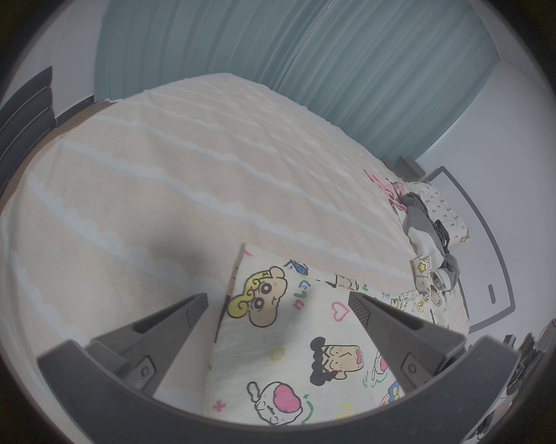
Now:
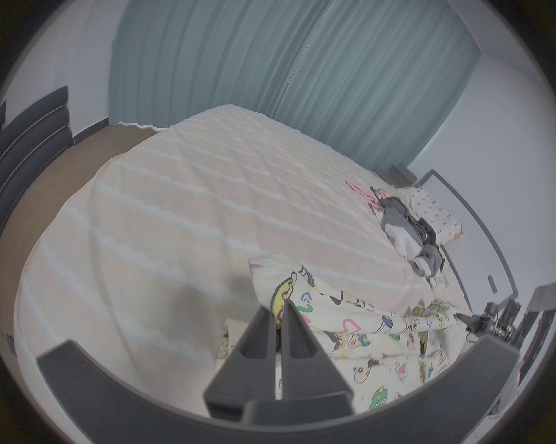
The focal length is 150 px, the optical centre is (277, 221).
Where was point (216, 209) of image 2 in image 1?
[176, 212]
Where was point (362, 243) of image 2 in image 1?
[394, 256]
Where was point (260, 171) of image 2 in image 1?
[261, 146]
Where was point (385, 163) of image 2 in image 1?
[394, 153]
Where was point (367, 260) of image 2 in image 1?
[401, 282]
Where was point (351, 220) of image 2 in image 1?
[380, 224]
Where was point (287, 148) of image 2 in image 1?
[295, 122]
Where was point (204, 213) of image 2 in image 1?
[151, 222]
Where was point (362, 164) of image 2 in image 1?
[370, 152]
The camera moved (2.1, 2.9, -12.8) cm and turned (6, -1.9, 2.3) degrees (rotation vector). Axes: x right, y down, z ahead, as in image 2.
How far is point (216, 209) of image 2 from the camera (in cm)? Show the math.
In image 1: (176, 212)
Lens distortion: too large to triangulate
Depth by eye ≈ 24.5 cm
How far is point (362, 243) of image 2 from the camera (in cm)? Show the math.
In image 1: (394, 256)
Lens distortion: too large to triangulate
Depth by eye ≈ 36.3 cm
